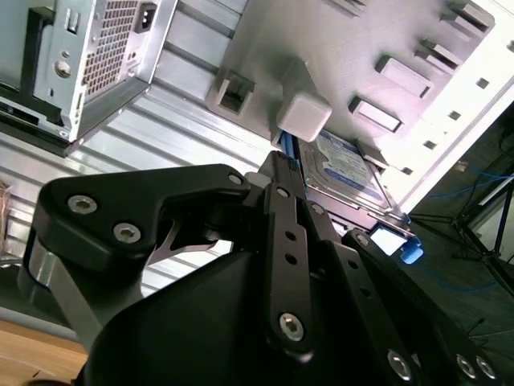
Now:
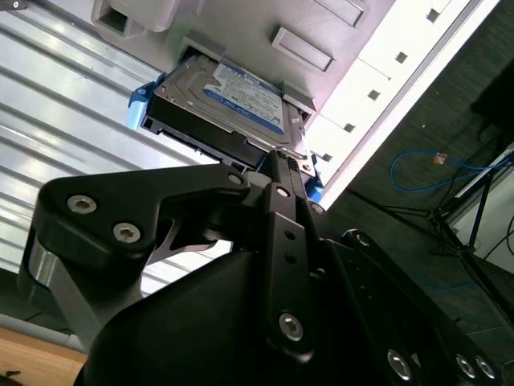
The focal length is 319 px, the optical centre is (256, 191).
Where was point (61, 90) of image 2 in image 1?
[168, 148]
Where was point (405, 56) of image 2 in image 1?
[459, 115]
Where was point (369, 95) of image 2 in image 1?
[426, 144]
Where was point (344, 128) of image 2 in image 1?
[403, 171]
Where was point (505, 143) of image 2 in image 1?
out of view
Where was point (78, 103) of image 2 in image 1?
[181, 158]
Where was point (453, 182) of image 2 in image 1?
[474, 188]
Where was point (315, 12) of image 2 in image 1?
[388, 87]
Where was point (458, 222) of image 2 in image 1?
[481, 227]
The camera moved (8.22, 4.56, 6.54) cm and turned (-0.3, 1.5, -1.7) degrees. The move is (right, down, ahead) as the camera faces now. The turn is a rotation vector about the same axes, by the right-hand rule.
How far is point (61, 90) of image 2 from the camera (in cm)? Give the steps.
Same point in image 1: (168, 148)
Lens distortion: small
Without the rotation = (168, 148) rotated by (0.3, -1.5, 1.7) degrees = (160, 143)
Disparity in x = 160 - 61 = 99 px
Pixels from centre = 160 - 256 = -96 px
Depth = (focal length × move right - pixels from centre × move ahead) / disparity = (319 × 8.22 - (-96) × 6.54) / 99 = (2622.18 - (-627.84)) / 99 = 3250.02 / 99 = 32.8 cm
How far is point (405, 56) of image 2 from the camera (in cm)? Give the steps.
Same point in image 1: (459, 115)
Lens distortion: small
Without the rotation = (459, 115) rotated by (0.3, -1.5, 1.7) degrees = (450, 120)
Disparity in y = 120 - 56 = 64 px
Pixels from centre = 120 - 191 = -71 px
Depth = (focal length × move down - pixels from centre × move ahead) / disparity = (319 × 4.56 - (-71) × 6.54) / 64 = (1454.64 - (-464.34)) / 64 = 1918.98 / 64 = 30.0 cm
